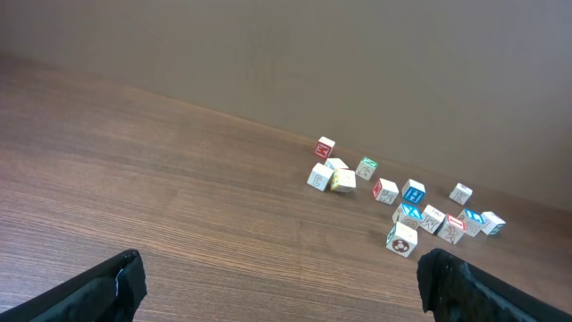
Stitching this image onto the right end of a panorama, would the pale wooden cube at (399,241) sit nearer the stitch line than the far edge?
no
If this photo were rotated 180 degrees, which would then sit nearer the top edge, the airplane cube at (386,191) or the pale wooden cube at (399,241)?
the pale wooden cube
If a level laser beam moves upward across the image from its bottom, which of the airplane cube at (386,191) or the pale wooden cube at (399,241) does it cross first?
the pale wooden cube
